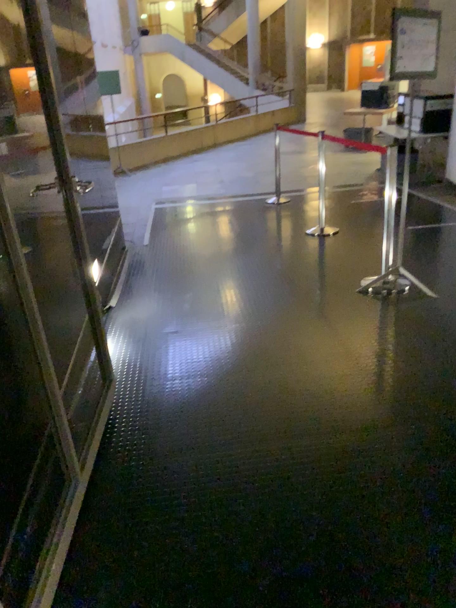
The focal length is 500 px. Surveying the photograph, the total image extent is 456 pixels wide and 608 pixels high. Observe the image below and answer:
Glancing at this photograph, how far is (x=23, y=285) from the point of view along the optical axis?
5.00 ft

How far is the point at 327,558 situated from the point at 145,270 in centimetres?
303

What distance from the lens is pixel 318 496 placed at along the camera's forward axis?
1854mm

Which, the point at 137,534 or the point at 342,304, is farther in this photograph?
the point at 342,304

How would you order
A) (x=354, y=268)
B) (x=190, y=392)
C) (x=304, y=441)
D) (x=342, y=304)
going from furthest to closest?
1. (x=354, y=268)
2. (x=342, y=304)
3. (x=190, y=392)
4. (x=304, y=441)

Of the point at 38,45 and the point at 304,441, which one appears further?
the point at 304,441

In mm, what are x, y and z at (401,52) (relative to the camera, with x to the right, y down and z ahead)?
(1057, -1485, 3045)

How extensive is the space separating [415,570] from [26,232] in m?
1.59

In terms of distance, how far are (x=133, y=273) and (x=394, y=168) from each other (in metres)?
2.21

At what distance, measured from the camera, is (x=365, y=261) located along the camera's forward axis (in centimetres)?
408

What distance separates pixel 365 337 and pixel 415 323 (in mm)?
361

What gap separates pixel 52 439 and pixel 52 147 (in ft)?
3.62

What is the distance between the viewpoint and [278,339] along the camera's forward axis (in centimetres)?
304

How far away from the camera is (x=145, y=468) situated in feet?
6.76

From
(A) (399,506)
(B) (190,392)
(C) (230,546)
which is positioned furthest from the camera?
(B) (190,392)

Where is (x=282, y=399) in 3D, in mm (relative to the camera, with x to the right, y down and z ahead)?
(273, 499, 2465)

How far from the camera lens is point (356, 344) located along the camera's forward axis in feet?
9.54

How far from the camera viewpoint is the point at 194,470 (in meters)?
2.03

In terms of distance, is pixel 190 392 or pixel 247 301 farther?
pixel 247 301

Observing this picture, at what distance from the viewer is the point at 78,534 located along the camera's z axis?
1.76 meters

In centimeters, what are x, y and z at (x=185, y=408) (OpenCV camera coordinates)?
(-20, 54, 245)

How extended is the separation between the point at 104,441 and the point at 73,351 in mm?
518

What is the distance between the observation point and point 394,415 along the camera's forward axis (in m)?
2.27
